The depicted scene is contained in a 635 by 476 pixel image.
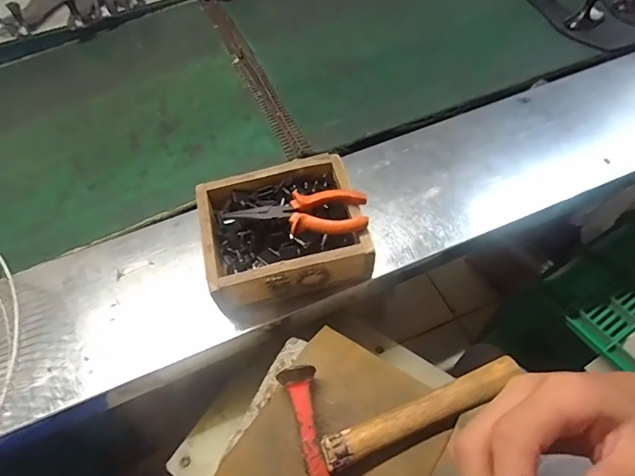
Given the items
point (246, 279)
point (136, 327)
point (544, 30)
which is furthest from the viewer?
point (544, 30)

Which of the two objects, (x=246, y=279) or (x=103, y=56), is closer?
(x=246, y=279)

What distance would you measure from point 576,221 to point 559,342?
34.9 centimetres

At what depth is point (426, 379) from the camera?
0.536m

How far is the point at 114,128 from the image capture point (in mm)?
714

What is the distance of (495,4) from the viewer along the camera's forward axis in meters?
0.826

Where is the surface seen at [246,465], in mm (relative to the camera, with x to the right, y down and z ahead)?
(-62, 196, 364)

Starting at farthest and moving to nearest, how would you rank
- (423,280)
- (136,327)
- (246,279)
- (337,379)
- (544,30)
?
1. (423,280)
2. (544,30)
3. (136,327)
4. (246,279)
5. (337,379)

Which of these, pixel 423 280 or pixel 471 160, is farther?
pixel 423 280

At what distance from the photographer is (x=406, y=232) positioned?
1.746 feet

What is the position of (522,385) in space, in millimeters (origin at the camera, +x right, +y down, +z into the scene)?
(106, 76, 221)

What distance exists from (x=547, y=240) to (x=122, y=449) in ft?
3.857

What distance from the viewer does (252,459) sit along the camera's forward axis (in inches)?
14.41

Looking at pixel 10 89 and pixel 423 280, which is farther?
pixel 423 280

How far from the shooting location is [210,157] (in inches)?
25.48

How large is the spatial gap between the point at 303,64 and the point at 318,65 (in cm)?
2.8

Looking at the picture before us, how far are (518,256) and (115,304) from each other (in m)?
1.025

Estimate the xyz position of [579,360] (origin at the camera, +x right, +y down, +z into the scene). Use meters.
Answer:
(0.564, 0.265, 0.926)

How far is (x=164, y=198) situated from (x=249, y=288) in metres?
0.259

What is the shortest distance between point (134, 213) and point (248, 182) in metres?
0.207

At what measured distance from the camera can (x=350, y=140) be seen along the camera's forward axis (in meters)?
0.650

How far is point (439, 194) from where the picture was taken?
1.840 feet

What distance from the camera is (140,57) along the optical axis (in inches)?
31.75
